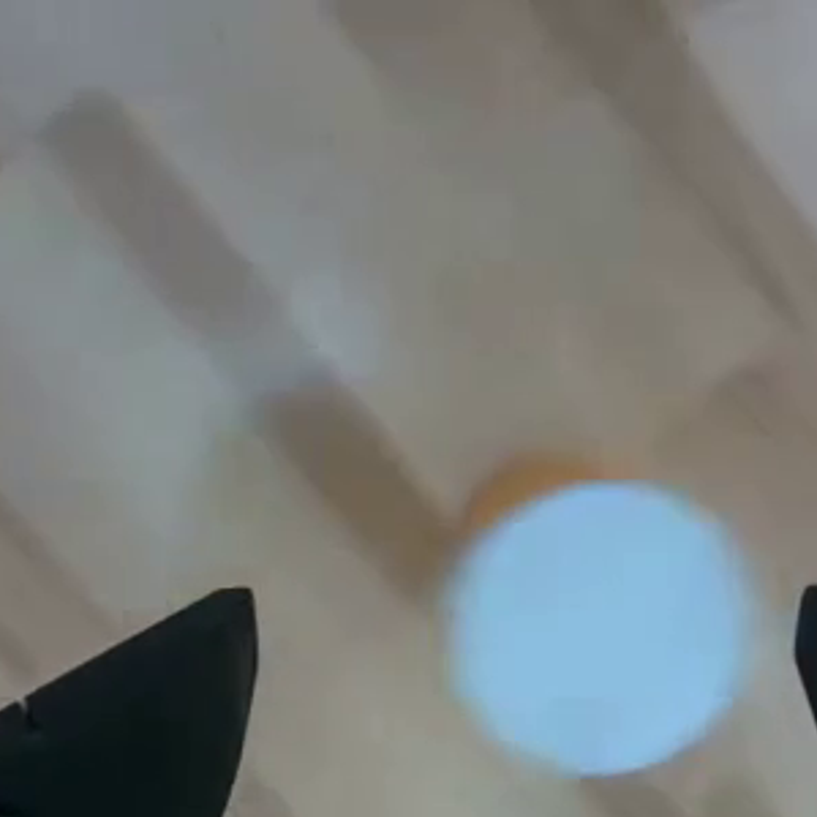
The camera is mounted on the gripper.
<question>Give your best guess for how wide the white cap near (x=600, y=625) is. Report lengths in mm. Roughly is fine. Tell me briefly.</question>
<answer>About 49 millimeters.</answer>
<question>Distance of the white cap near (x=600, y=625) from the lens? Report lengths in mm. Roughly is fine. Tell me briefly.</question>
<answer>134 millimeters.</answer>
